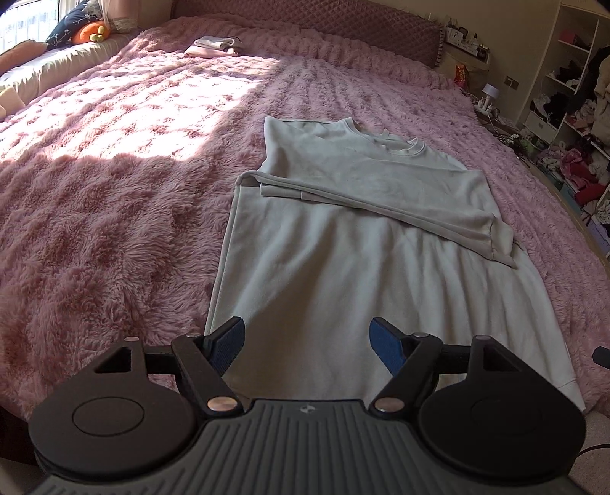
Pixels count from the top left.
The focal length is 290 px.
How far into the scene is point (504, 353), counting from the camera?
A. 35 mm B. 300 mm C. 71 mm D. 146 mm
C.
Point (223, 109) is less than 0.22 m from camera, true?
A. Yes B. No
B.
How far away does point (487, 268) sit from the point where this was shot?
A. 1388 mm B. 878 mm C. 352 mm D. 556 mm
C.
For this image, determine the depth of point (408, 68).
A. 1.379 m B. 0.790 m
A.
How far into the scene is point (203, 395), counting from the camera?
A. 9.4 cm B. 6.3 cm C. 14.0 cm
B.
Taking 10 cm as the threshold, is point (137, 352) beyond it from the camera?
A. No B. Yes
A.
